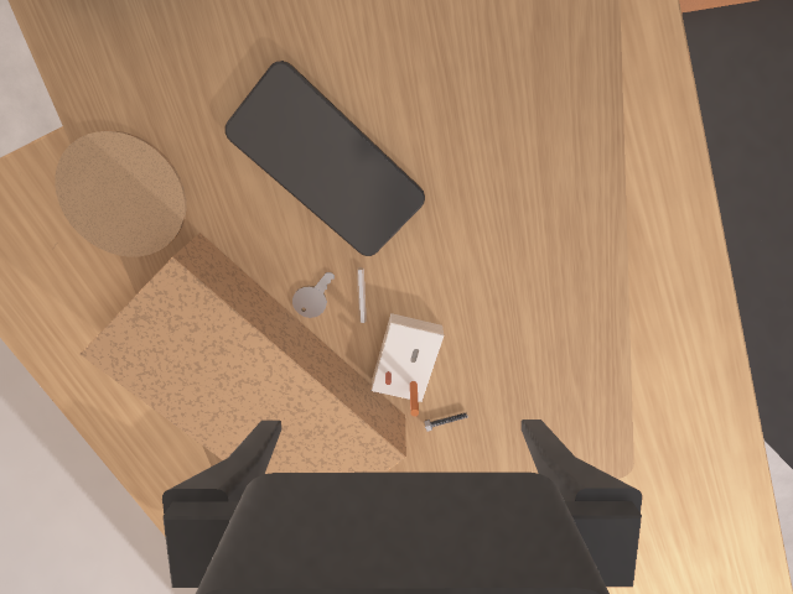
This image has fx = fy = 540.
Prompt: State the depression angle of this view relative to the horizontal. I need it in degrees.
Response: 66

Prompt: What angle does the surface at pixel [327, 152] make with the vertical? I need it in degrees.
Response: 90

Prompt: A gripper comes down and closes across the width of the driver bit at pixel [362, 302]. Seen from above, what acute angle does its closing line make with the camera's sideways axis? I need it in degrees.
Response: 1

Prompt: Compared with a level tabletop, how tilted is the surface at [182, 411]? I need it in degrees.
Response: 0

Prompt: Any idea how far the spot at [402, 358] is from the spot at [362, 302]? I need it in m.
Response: 0.06

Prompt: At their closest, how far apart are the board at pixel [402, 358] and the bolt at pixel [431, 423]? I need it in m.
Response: 0.03

